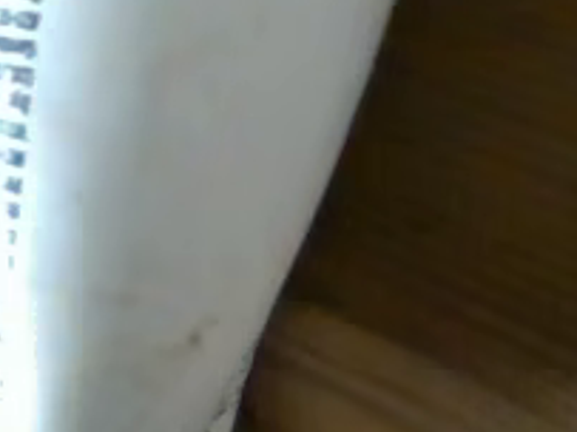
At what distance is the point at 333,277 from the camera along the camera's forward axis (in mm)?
112

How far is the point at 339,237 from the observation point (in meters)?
0.110

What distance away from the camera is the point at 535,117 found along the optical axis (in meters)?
0.098

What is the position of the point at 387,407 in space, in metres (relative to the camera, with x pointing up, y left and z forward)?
(-0.022, -0.010, 0.111)

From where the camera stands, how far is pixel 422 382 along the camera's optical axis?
0.357 ft

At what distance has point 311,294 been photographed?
0.114m

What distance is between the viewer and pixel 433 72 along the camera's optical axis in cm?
10.2

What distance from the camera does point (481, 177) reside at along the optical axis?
0.334 ft

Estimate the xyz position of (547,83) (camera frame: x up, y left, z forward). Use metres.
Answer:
(0.013, -0.024, 0.097)

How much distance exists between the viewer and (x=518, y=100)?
98 mm

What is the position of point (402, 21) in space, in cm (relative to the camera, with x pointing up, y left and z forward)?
(2.1, -1.2, 10.2)

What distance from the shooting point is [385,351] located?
110 millimetres
